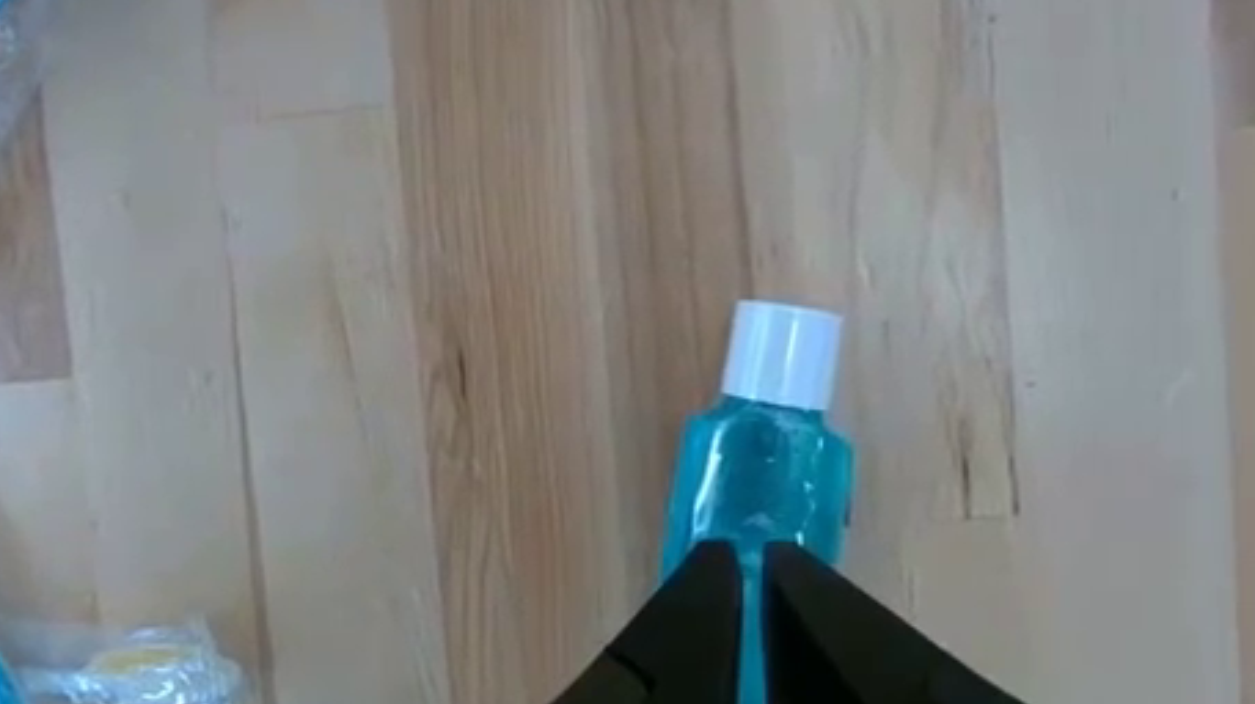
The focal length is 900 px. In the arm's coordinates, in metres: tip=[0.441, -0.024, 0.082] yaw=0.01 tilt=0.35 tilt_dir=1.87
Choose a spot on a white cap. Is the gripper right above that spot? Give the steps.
White cap: at (782, 361)
Going straight down, the gripper lands at: (753, 507)
Error right in the image ~ 0.006 m
Error up in the image ~ 0.029 m
Image right, in the arm's axes = (cos(yaw), sin(yaw)) = (cos(0.01), sin(0.01)) = (1.000, 0.010)
Image up, in the arm's axes = (-sin(yaw), cos(yaw)) = (-0.010, 1.000)
Move = error right * image right + error up * image up = 0.006 * (1.000, 0.010) + 0.029 * (-0.010, 1.000) = (0.006, 0.029) m
New position = tip + move = (0.441, -0.024) + (0.006, 0.029) = (0.447, 0.005) m
Distance to move = sqrt(0.006**2 + 0.029**2) = 0.030 m
Lined up (within 0.02 m)? 0.030 >= 0.02, so no
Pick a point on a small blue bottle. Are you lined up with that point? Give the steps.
Small blue bottle: at (763, 466)
Going straight down, the gripper lands at: (753, 507)
Error right in the image ~ 0.002 m
Error up in the image ~ 0.008 m
Image right, in the arm's axes = (cos(yaw), sin(yaw)) = (cos(0.01), sin(0.01)) = (1.000, 0.010)
Image up, in the arm's axes = (-sin(yaw), cos(yaw)) = (-0.010, 1.000)
Move = error right * image right + error up * image up = 0.002 * (1.000, 0.010) + 0.008 * (-0.010, 1.000) = (0.002, 0.008) m
New position = tip + move = (0.441, -0.024) + (0.002, 0.008) = (0.443, -0.016) m
Distance to move = sqrt(0.002**2 + 0.008**2) = 0.008 m
Lined up (within 0.02 m)? 0.008 < 0.02, so yes
